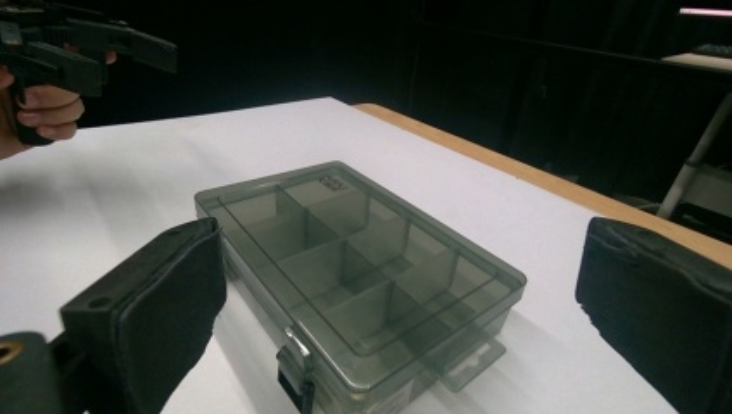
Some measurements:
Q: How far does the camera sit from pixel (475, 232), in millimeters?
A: About 347 millimeters
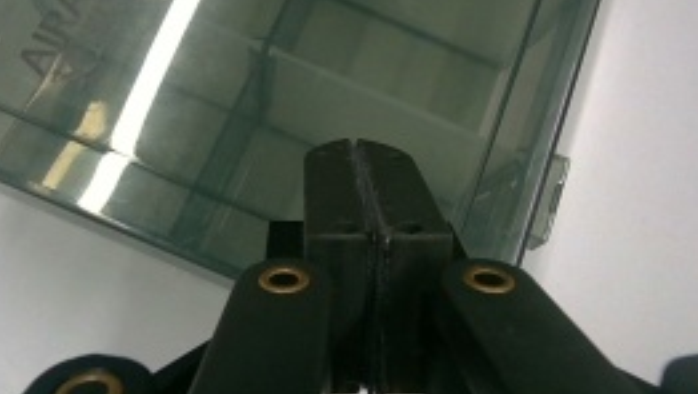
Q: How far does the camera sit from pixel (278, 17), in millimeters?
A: About 179 millimeters
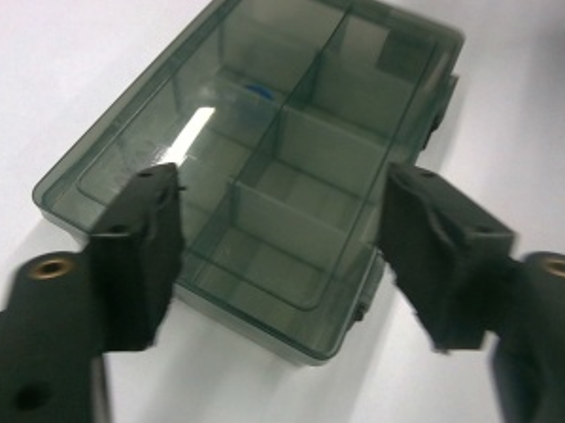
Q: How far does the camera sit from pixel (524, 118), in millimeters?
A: About 276 millimeters
